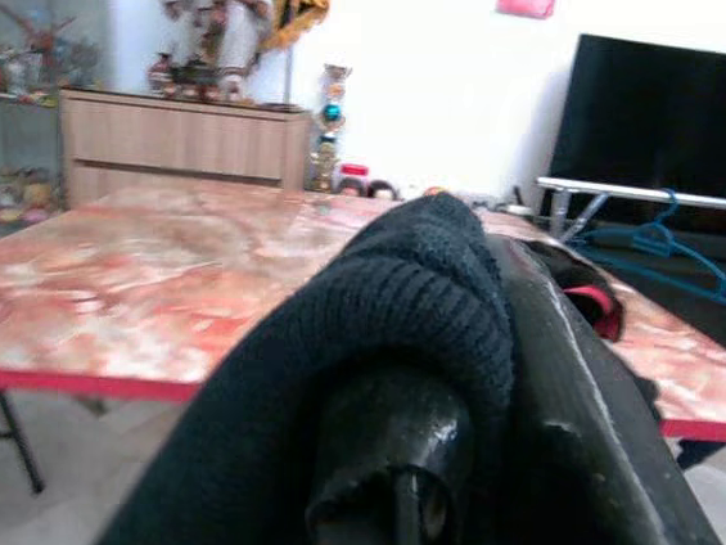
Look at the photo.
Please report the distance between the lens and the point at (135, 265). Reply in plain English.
Somewhere near 650 millimeters.
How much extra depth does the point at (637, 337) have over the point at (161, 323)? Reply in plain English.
118 millimeters, approximately.
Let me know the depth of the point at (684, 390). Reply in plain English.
512 millimeters or so.
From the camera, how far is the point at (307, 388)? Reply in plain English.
It's about 62 millimeters away.
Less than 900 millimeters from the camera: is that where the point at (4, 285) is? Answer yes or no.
yes
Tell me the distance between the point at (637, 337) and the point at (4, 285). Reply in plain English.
Around 713 millimeters, point to point.
